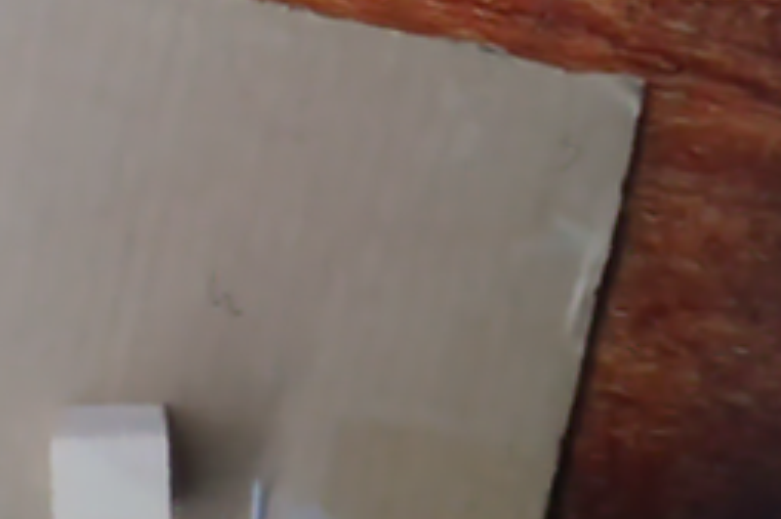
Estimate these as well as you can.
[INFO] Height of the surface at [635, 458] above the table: 0.0 cm
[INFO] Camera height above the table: 37.4 cm
